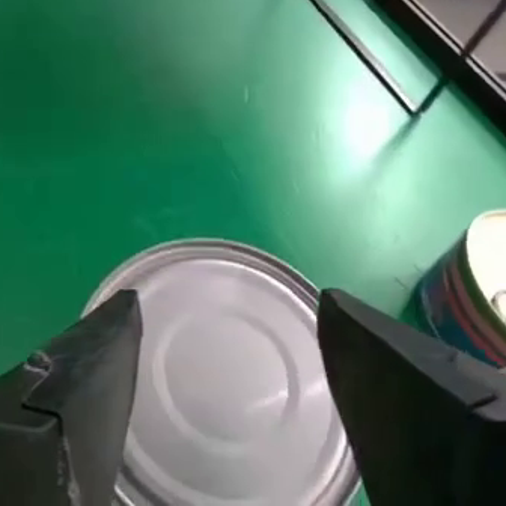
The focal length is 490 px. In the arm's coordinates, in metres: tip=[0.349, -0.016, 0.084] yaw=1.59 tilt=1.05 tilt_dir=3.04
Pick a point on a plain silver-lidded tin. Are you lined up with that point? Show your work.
Plain silver-lidded tin: at (219, 369)
Spot straight below the gripper: (197, 376)
Gap right in the image ≈ 0.007 m
Gap up in the image ≈ 0.003 m
Image right, in the arm's axes = (cos(yaw), sin(yaw)) = (cos(1.59), sin(1.59)) = (-0.019, 1.000)
Image up, in the arm's axes = (-sin(yaw), cos(yaw)) = (-1.000, -0.019)
Move = gap right * image right + gap up * image up = 0.007 * (-0.019, 1.000) + 0.003 * (-1.000, -0.019) = (-0.003, 0.007) m
Goal = tip + move = (0.349, -0.016) + (-0.003, 0.007) = (0.346, -0.009) m
Length of the move = sqrt((-0.003)^2 + 0.007^2) = 0.008 m
Lined up (within 0.02 m)? 0.008 < 0.02, so yes
